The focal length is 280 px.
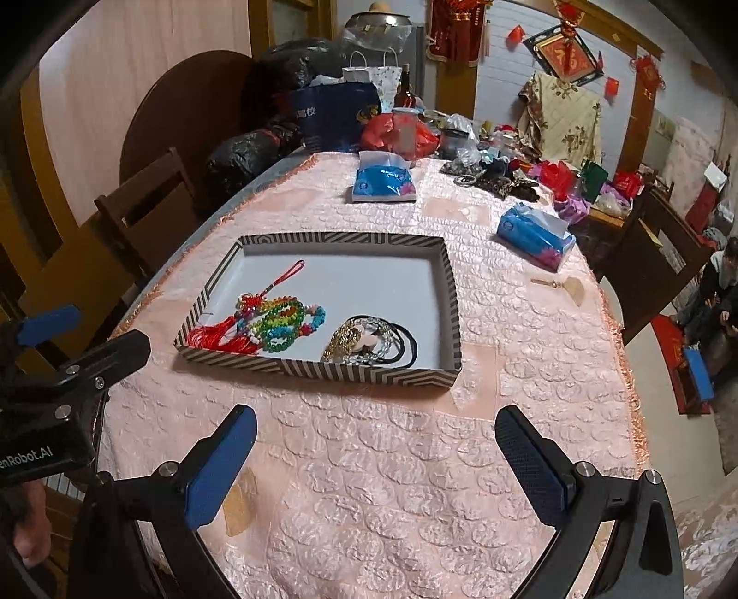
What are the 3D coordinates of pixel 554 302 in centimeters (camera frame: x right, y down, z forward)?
(27.6, -3.8, 36.5)

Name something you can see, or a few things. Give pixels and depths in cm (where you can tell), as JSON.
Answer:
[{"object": "black cord necklace", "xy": [369, 343]}, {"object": "striped tray", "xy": [323, 370], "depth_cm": 27.8}, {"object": "red tassel charm", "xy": [216, 334], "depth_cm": 33.0}, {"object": "green bead bracelet", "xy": [281, 325]}]

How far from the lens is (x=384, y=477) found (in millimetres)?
231

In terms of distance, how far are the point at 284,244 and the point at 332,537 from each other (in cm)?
40.9

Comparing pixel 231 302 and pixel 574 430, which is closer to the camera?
pixel 574 430

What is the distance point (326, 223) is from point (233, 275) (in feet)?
0.652

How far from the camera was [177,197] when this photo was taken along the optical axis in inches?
29.39

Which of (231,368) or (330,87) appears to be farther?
(330,87)

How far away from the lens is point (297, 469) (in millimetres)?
235

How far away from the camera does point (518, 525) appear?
188 millimetres

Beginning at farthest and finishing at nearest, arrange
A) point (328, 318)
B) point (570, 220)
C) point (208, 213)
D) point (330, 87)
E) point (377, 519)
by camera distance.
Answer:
point (570, 220), point (208, 213), point (330, 87), point (328, 318), point (377, 519)

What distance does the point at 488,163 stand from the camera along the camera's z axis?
24.62 inches

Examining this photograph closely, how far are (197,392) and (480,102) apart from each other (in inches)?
117.56

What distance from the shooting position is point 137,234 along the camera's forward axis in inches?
23.85

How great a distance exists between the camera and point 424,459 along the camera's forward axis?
23.9cm

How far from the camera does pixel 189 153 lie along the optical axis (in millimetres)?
771

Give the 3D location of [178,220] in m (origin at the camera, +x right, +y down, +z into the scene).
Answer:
(-0.664, -0.366, 0.767)

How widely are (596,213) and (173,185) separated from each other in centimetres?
232.9
